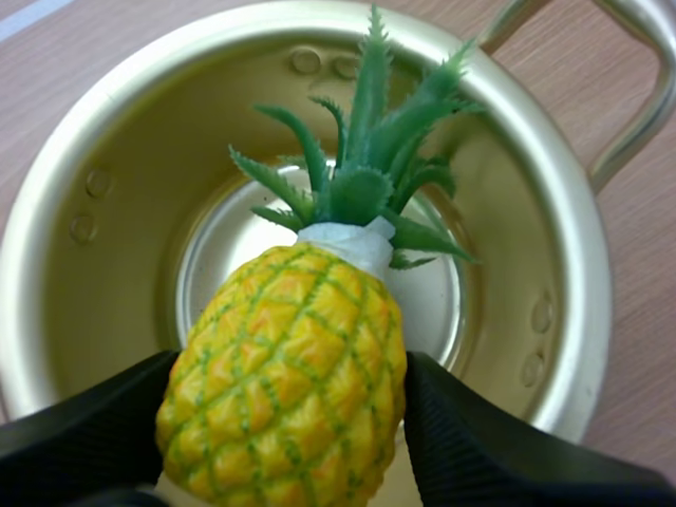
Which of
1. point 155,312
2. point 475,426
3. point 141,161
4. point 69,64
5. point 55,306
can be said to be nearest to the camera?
point 475,426

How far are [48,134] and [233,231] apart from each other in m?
0.11

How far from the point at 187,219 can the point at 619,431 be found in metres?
0.19

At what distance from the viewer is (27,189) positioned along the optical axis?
0.12 meters

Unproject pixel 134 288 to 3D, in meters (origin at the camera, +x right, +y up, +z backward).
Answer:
(-0.081, -0.012, -0.159)

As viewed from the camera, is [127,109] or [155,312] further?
[155,312]

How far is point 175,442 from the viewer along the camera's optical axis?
83 millimetres

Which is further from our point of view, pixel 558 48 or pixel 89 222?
pixel 558 48

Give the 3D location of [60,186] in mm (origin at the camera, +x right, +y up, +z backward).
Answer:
(-85, 22, -123)

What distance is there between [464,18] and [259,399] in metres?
0.20

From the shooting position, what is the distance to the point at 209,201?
18.2 centimetres

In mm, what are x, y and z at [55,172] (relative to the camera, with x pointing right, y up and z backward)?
(-86, 26, -122)

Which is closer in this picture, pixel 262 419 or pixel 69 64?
pixel 262 419

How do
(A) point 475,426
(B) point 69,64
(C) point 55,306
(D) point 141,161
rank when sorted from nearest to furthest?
(A) point 475,426 < (C) point 55,306 < (D) point 141,161 < (B) point 69,64

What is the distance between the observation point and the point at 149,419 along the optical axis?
0.10 metres

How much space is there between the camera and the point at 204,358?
0.286 ft

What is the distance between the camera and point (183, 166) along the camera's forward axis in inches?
6.44

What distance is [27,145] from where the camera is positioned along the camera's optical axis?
7.90 inches

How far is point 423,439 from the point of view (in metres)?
0.10

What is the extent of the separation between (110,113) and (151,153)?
0.89 inches

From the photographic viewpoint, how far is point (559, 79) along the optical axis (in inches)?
7.29

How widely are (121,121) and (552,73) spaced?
0.18 m

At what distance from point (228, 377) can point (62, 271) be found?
0.08 metres
